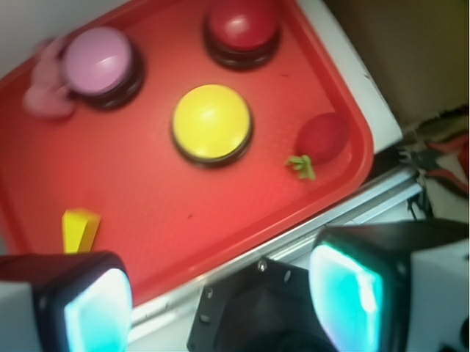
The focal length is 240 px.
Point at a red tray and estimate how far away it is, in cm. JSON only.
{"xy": [178, 218], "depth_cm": 26.1}
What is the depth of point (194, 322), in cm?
24.0
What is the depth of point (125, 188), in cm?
26.3
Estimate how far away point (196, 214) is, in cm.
26.1
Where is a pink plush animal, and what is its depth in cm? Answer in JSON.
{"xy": [46, 99], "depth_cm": 24.6}
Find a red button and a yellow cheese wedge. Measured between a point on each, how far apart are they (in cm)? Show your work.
Red button: pixel (244, 25), depth ≈ 23.7 cm
Yellow cheese wedge: pixel (81, 223), depth ≈ 23.9 cm
Gap across the image ≈ 25.9 cm
Depth gap = 23.9 - 23.7 = 0.2 cm
Distance = sqrt(gap across the image^2 + depth gap^2) = sqrt(25.9^2 + 0.2^2) = 25.9 cm
